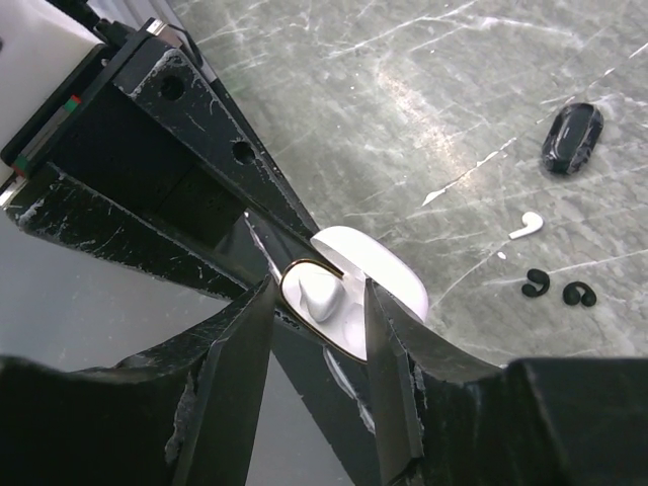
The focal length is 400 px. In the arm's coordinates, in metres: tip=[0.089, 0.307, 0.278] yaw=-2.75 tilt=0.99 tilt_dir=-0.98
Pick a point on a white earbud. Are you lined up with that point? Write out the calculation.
White earbud: pixel (325, 294)
Going straight down, the gripper lands at: (318, 290)
Offset right in the picture: about 0.003 m
Offset up in the picture: about -0.001 m
Picture right, in the arm's axes = (cos(yaw), sin(yaw)) = (cos(-2.75), sin(-2.75)) = (-0.924, -0.382)
Picture up, in the arm's axes = (-sin(yaw), cos(yaw)) = (0.382, -0.924)
Move = offset right * picture right + offset up * picture up = 0.003 * (-0.924, -0.382) + (-0.001) * (0.382, -0.924) = (-0.003, 0.000) m
Target = tip + move = (0.089, 0.307) + (-0.003, 0.000) = (0.086, 0.307) m
Length of the move = sqrt((-0.003)^2 + 0.000^2) = 0.003 m
Lined up (within 0.02 m)? 0.003 < 0.02, so yes
